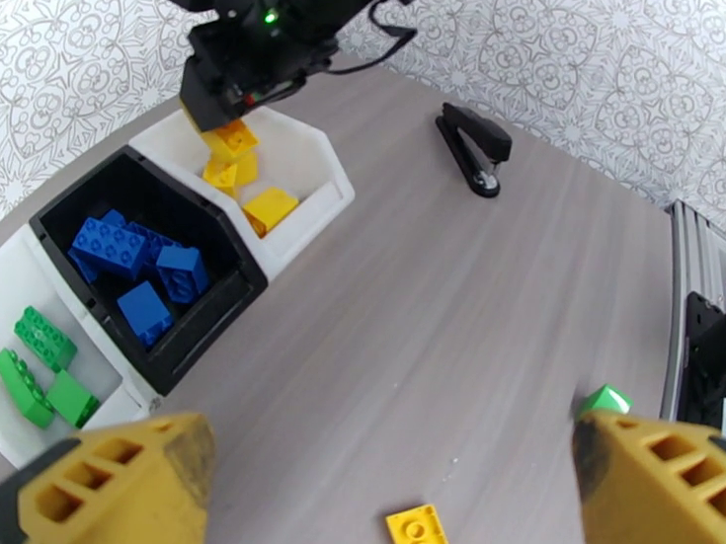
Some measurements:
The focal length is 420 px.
Compare the green brick at pixel (53,348) and the blue brick at pixel (180,265): which is nearer the fingertips? Answer in a sentence.
=> Pretty sure it's the blue brick.
Determine the lateral and vertical displacement of the end effector required to align it with the yellow lego at pixel (416,529) in the gripper's frame. Reply in plain English.
=> 18 mm to the right and 179 mm down in the gripper's own frame.
